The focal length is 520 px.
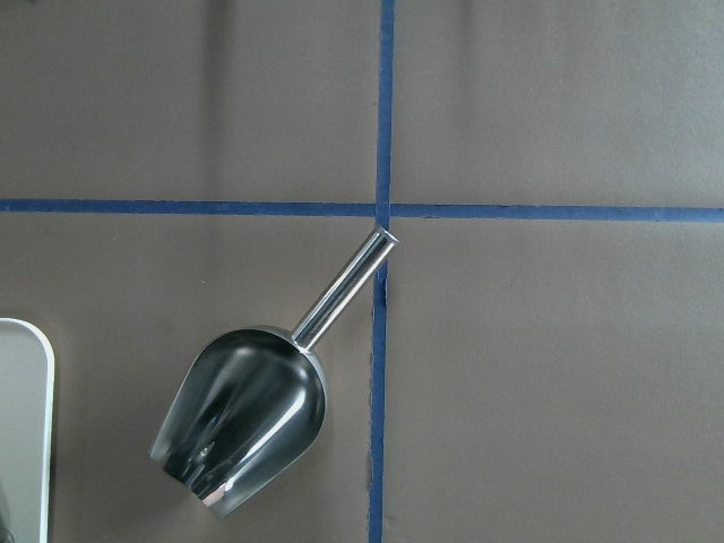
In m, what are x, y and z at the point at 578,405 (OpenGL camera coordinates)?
(0.157, -0.099, -0.381)

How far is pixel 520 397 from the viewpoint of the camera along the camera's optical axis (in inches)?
15.08

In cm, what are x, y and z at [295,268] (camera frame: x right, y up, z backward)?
(-5.1, 0.1, -39.3)

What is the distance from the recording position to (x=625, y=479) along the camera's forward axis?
37.8 cm

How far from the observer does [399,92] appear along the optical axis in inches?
15.46

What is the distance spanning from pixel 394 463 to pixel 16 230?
33.8cm

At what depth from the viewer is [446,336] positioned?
38.6 cm

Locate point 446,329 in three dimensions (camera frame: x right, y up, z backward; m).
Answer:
(0.061, -0.044, -0.387)

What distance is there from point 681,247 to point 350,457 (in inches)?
11.33

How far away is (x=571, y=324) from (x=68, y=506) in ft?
1.314

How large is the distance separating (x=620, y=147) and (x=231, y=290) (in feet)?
1.009

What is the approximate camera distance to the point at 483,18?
391 millimetres

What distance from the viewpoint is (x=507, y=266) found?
0.386m

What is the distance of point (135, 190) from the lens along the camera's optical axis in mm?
399

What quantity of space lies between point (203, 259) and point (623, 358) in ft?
1.048

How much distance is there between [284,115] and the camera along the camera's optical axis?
1.299 ft

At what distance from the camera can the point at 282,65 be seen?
1.303ft

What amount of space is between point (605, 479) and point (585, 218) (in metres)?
0.190
